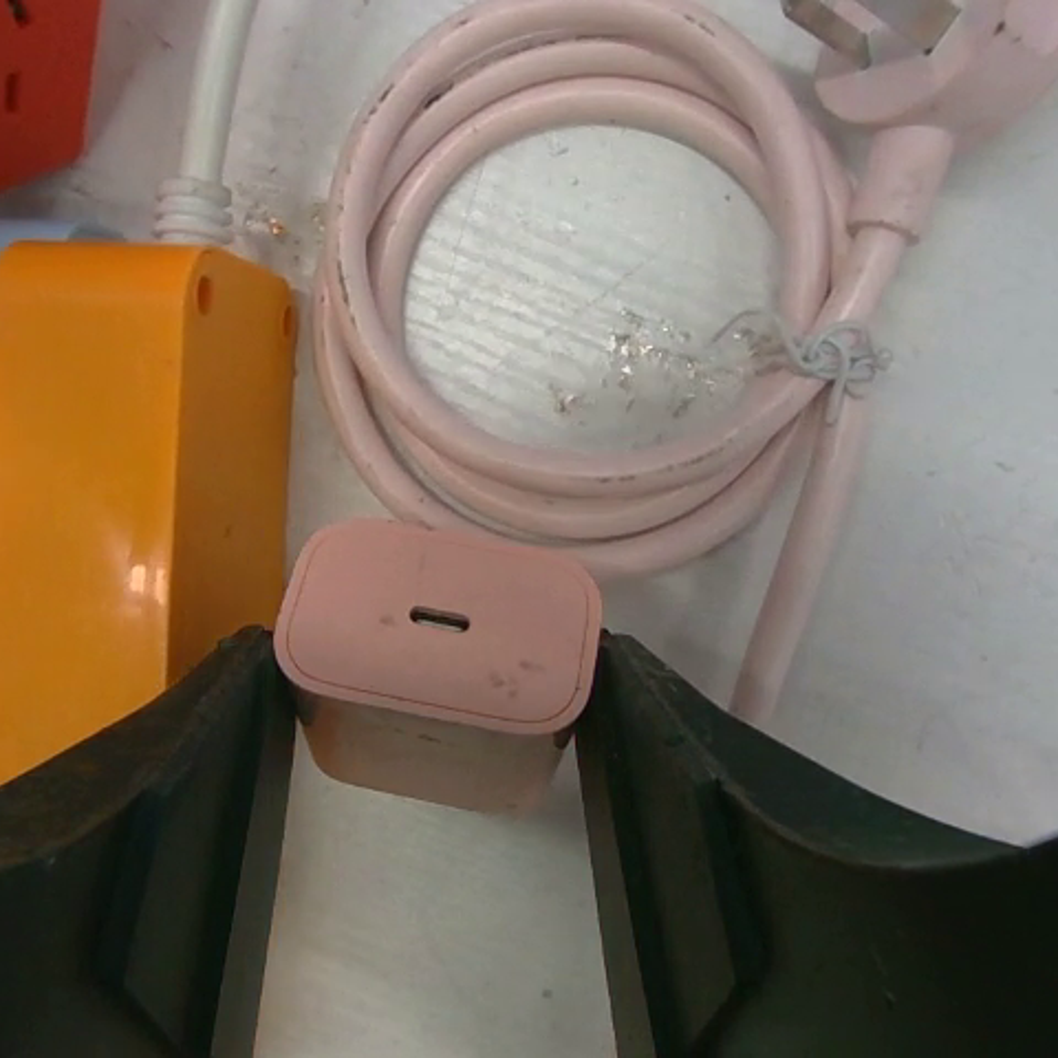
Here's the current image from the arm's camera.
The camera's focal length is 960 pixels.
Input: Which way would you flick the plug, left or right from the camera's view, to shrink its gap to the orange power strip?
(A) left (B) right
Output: A
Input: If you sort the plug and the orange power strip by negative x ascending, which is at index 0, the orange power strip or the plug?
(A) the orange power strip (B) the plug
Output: B
